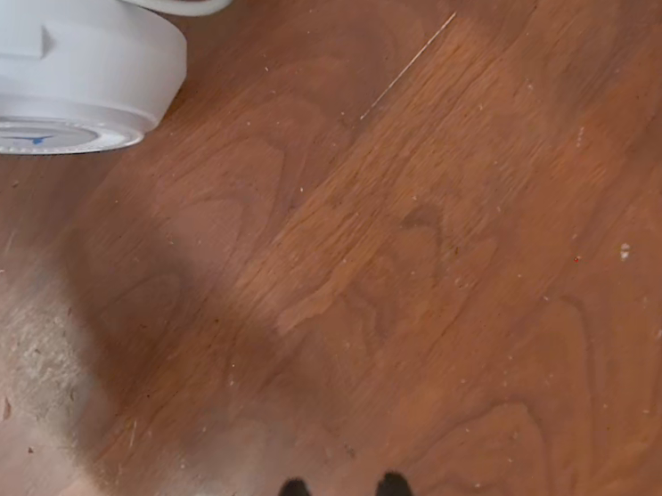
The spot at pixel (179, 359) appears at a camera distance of 9.8 inches.
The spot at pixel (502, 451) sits 9.3 inches from the camera.
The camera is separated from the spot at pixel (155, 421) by 9.9 inches.
